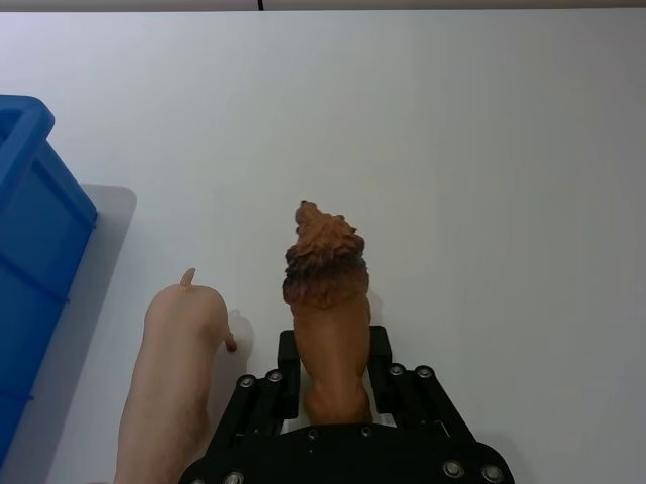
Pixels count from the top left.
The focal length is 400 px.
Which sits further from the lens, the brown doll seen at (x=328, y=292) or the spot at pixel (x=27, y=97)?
Probably the spot at pixel (x=27, y=97).

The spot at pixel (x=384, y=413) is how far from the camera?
I'd estimate 149 mm.

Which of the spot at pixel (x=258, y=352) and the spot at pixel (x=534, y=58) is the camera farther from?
My answer is the spot at pixel (x=534, y=58).

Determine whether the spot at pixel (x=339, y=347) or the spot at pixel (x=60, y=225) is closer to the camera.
The spot at pixel (x=339, y=347) is the nearer one.

